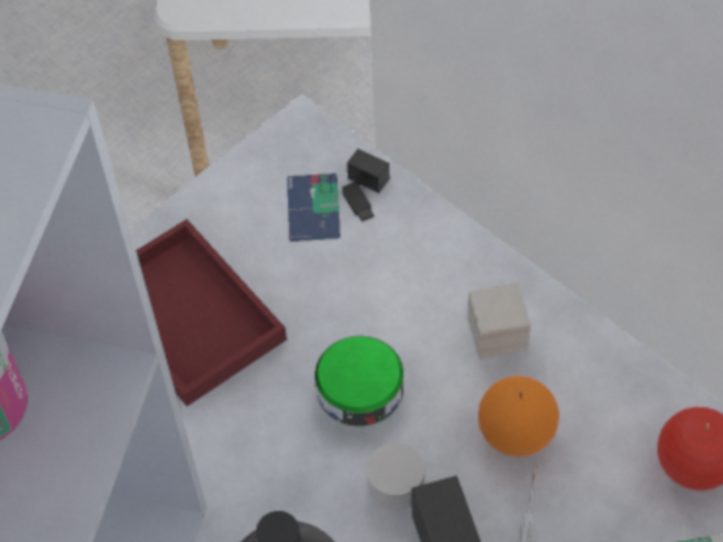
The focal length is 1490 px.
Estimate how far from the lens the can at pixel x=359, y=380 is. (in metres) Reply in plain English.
Relative to the camera, the can at pixel x=359, y=380 sits at a depth of 1.40m.

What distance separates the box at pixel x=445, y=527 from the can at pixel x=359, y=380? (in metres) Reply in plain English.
A string stretched from the box at pixel x=445, y=527 to the can at pixel x=359, y=380 would measure 0.18m.

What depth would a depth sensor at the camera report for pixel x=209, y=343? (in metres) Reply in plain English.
From the viewpoint of this photo, pixel x=209, y=343 is 1.47m away.

